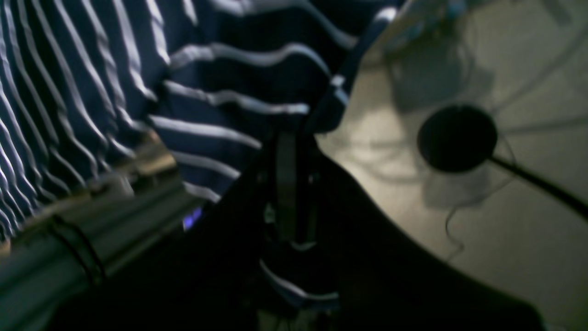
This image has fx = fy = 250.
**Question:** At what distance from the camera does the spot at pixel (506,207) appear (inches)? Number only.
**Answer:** 7

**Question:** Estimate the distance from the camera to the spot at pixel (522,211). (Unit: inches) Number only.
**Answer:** 7

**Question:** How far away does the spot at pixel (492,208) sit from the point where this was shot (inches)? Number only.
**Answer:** 7

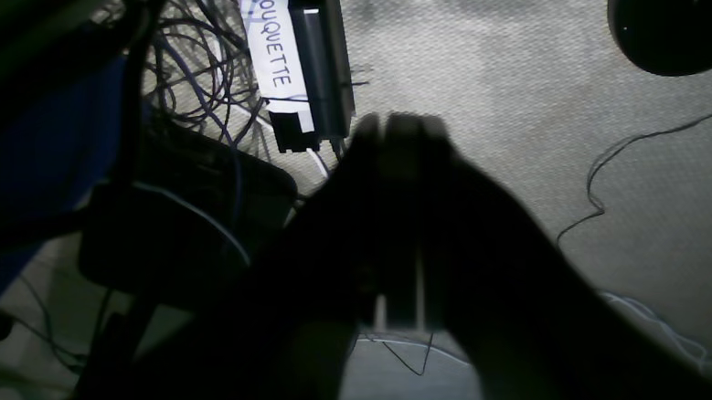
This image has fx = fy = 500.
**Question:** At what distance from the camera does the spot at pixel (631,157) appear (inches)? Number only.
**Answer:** 29

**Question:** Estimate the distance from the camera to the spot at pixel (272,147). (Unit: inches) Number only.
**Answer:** 30

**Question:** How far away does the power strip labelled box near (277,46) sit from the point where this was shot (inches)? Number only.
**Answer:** 24

